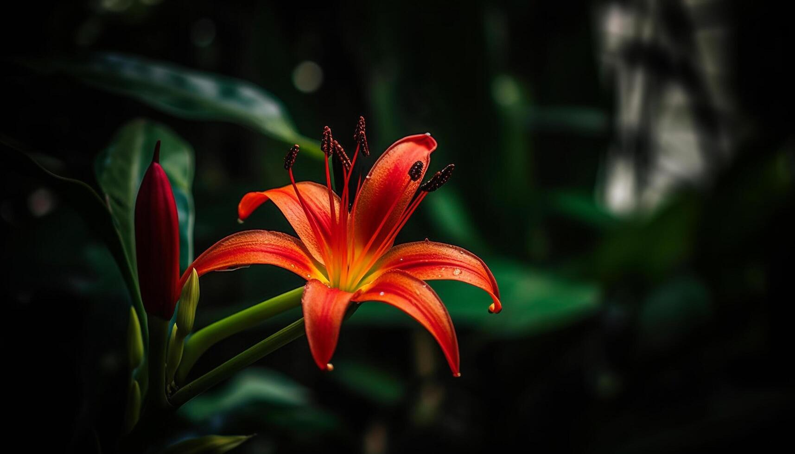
the red orange lily flower near [358, 245] width, estimated: 105 mm
nearer item, the dark red flower bud near [157, 241] vs the red orange lily flower near [358, 245]: the dark red flower bud
the dark red flower bud near [157, 241] width (real): 16 mm
depth reading for the green blurred stem near [244, 360]: 314 mm
